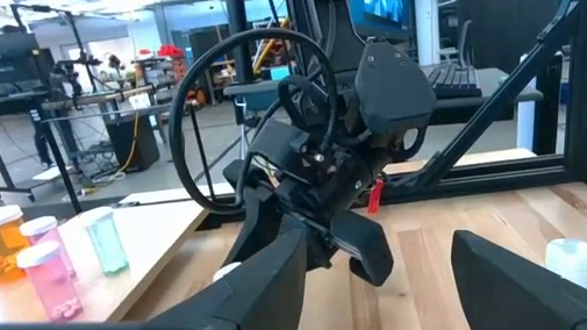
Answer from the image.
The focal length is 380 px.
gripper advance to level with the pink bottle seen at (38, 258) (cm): 15.0
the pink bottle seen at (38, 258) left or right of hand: left
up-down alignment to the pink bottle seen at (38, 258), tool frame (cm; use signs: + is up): -9.9
